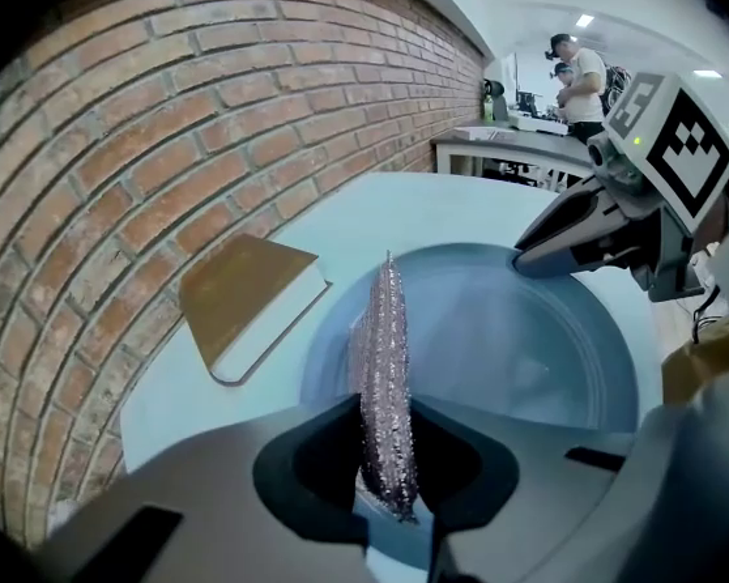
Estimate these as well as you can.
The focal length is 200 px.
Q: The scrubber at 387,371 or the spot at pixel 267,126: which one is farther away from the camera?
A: The spot at pixel 267,126.
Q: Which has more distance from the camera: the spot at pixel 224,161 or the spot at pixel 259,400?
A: The spot at pixel 224,161.
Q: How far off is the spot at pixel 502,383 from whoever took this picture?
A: 12.0 cm.
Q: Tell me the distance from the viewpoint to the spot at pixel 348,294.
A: 18.1 cm.
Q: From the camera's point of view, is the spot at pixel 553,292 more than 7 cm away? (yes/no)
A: Yes.
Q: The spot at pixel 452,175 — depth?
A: 39.3 cm.
